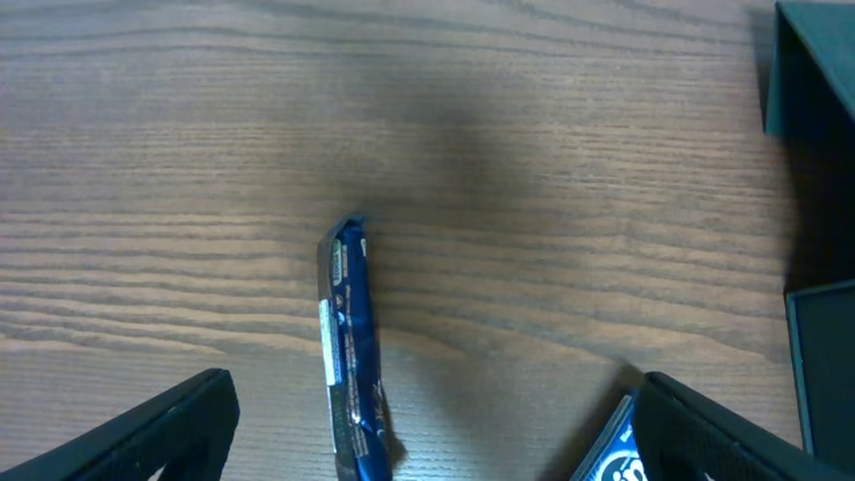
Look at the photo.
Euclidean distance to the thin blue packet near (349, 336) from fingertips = 125 millimeters
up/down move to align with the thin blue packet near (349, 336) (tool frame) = 63 millimeters down
